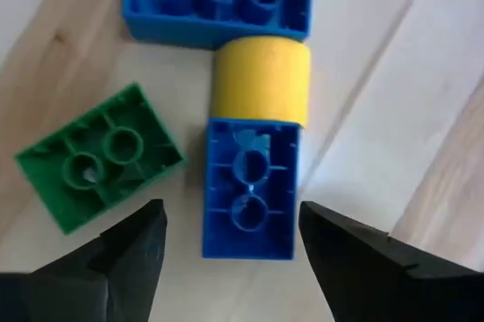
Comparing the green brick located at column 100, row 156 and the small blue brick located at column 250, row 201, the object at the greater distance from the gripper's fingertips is the green brick.
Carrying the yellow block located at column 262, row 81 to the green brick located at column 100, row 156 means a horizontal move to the left in the frame.
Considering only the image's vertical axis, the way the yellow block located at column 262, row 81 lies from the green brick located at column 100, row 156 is up.
